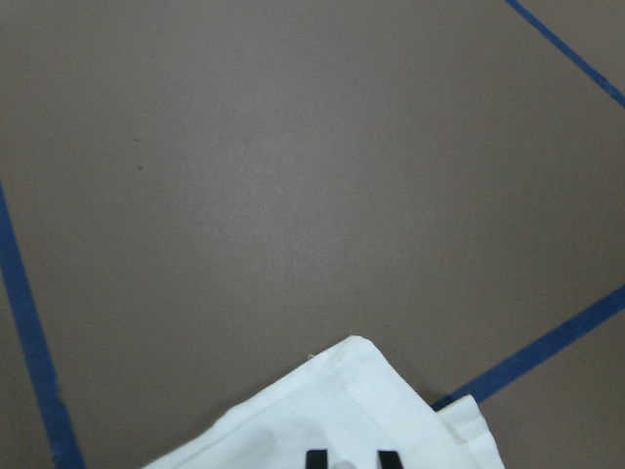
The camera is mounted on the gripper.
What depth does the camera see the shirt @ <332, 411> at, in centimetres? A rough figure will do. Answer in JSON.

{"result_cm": 20}

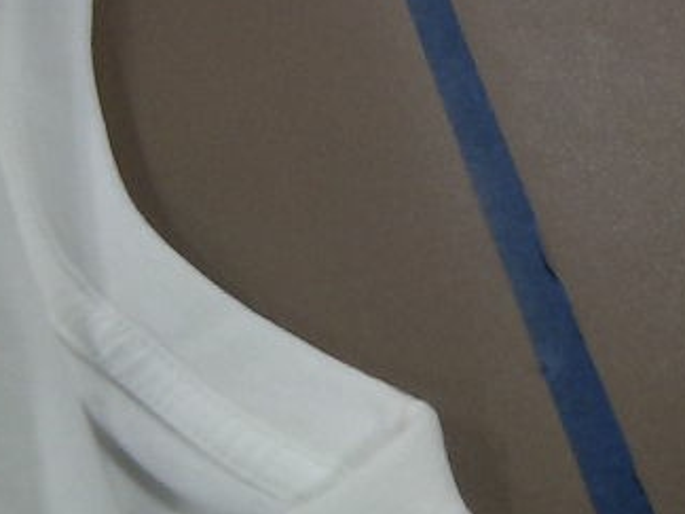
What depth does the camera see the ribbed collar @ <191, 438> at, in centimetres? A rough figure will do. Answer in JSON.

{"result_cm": 19}

